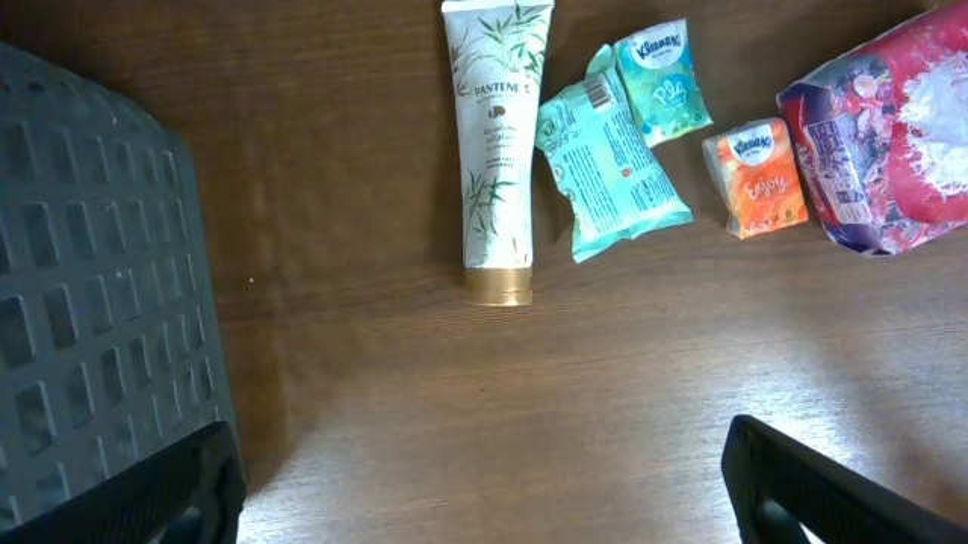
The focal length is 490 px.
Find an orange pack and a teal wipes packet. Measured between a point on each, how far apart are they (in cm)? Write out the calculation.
Orange pack: pixel (747, 153), depth ≈ 33.7 cm
Teal wipes packet: pixel (613, 182), depth ≈ 32.8 cm
Offset across the image ≈ 9.8 cm
Depth offset = 33.7 − 32.8 = 0.9 cm
Total distance = √(offset across the image² + depth offset²) = √(9.8² + 0.9²) = 9.8 cm
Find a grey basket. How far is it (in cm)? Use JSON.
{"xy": [112, 369], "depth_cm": 24.2}
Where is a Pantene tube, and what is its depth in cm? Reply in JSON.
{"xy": [495, 27], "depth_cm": 32.8}
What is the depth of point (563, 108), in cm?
33.2
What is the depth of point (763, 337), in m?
0.387
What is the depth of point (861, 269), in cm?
37.9
